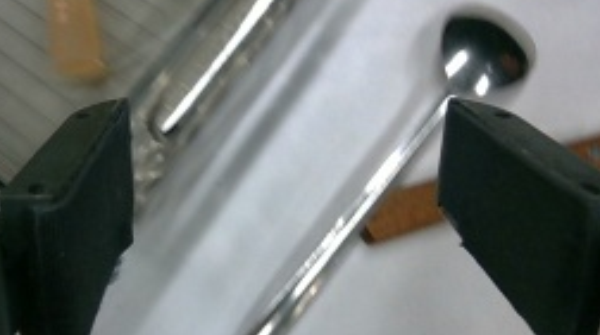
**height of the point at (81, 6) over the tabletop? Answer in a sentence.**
Relative to the tabletop, the height of the point at (81, 6) is 1.7 cm.

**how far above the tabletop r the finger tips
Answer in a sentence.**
The tool tip's height over the tabletop is 8.0 cm.

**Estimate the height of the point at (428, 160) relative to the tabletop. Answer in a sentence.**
Measured up from the tabletop, the point at (428, 160) is at 0.0 cm.

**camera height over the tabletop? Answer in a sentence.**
The camera is 18.9 cm above the tabletop.

